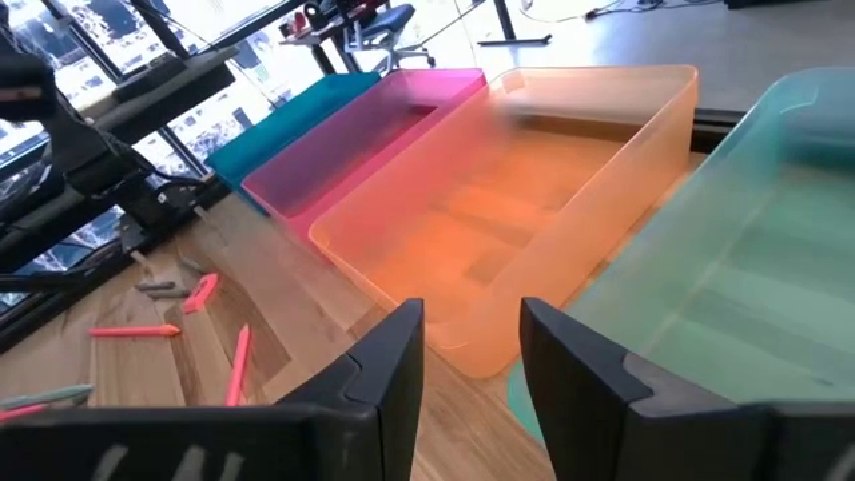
The real-world distance between the orange bin at pixel 485,222 and the pink pencil at pixel 242,353 is approximately 23.7 cm.
In reality, the orange bin is 24.1 cm wide.
